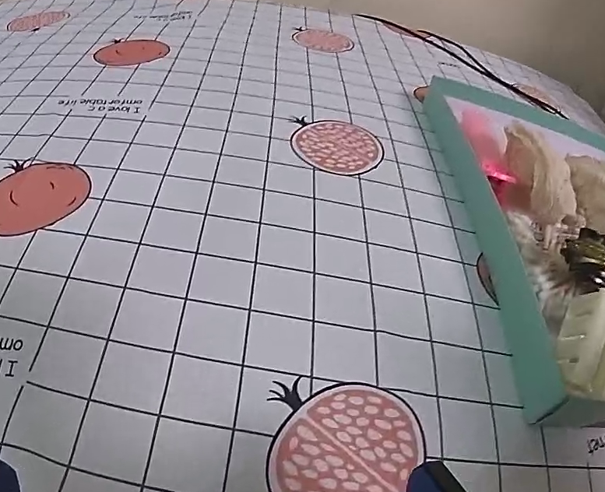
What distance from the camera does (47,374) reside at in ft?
0.54

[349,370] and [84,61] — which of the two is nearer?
[349,370]

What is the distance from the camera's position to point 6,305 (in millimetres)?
184

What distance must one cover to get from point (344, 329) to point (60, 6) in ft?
1.73

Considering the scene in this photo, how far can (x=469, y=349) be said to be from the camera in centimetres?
21.6

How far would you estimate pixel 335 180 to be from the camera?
0.945 feet

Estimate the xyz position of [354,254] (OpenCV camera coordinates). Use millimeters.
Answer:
(27, 4, 245)

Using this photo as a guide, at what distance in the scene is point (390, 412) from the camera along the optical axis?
185 mm

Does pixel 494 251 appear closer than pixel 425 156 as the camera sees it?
Yes

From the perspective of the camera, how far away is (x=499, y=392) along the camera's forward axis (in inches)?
7.98

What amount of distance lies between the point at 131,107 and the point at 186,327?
0.20 metres

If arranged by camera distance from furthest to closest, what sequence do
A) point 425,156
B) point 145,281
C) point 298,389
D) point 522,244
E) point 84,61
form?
point 84,61
point 425,156
point 522,244
point 145,281
point 298,389

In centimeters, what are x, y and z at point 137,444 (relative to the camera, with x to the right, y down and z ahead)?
(-5.8, 7.1, 15.4)

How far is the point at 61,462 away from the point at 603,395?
0.24 m

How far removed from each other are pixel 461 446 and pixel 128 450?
13.3cm

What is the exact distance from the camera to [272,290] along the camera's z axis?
8.58 inches

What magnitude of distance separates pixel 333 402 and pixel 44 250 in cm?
15.4

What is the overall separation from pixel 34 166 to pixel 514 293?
0.28 metres

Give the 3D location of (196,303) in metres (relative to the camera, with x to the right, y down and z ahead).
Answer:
(-0.046, 0.025, 0.204)

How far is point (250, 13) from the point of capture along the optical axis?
1.644 feet

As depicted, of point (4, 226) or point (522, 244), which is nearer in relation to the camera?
point (4, 226)

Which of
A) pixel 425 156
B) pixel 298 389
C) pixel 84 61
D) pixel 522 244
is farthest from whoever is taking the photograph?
pixel 84 61

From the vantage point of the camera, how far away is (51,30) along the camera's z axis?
423mm
